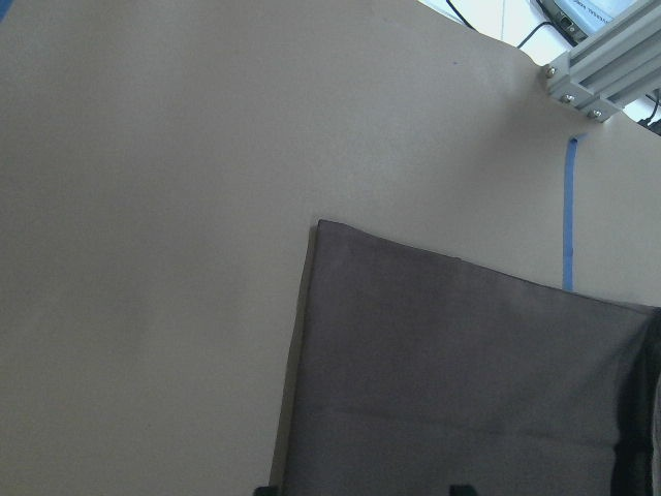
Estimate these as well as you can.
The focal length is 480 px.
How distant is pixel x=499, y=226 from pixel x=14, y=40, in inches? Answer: It comes to 12.5 in.
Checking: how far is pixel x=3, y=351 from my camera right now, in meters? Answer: Approximately 0.212 m.
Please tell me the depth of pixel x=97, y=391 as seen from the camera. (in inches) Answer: It's about 8.8 in away.
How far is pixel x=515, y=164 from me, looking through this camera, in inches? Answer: Somewhere near 14.7 in.
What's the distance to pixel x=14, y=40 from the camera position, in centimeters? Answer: Pixel x=14, y=40 sits about 24.9 cm away.
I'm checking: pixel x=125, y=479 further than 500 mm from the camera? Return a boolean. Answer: false
